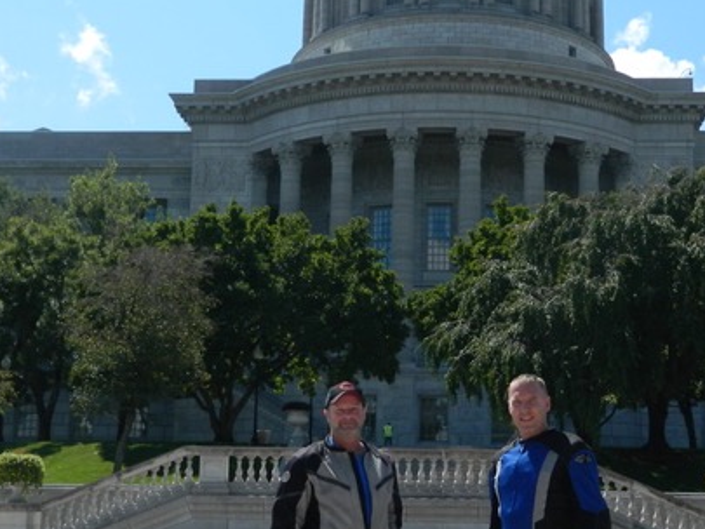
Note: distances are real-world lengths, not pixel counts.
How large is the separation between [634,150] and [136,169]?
2722cm

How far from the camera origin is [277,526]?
21.2ft

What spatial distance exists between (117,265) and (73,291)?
18.7 ft

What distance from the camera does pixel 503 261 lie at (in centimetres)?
3967

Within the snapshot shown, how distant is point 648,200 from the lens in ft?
120

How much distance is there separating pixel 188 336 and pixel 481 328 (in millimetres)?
9053

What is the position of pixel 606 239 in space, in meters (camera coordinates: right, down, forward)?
(7.44, -0.74, 35.01)

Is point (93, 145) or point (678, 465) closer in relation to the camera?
point (678, 465)

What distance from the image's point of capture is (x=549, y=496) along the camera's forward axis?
6220 mm

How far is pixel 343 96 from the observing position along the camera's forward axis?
5714 centimetres

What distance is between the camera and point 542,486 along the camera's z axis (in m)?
6.24

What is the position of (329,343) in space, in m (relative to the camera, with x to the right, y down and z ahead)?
(-0.80, 2.84, 43.17)

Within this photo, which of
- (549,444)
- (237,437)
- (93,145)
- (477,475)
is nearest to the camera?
(549,444)

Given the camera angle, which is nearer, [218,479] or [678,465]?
[218,479]

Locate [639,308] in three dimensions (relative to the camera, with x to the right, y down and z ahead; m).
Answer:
(8.30, 1.28, 34.46)

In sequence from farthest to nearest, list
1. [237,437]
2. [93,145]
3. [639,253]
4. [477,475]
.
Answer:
1. [93,145]
2. [237,437]
3. [639,253]
4. [477,475]

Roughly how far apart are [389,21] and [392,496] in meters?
61.2

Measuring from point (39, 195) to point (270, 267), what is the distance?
19846 millimetres

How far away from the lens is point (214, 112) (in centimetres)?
6193

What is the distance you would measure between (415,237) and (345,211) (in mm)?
3466

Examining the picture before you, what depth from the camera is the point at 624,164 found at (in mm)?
59406

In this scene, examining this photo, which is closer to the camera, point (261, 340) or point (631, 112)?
point (261, 340)

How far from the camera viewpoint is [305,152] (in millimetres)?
59123
